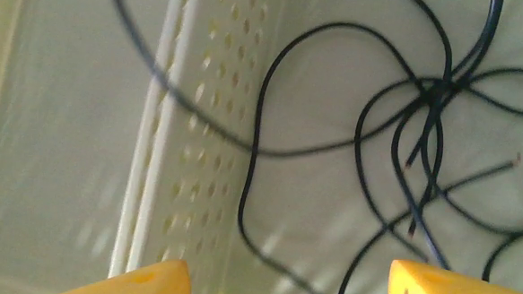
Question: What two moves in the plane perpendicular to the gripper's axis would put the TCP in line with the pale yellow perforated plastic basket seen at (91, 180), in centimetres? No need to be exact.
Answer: It's 14 cm left and 6 cm down in the gripper's frame.

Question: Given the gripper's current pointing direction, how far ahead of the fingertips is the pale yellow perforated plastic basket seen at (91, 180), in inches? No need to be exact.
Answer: 5 in from the fingertips.

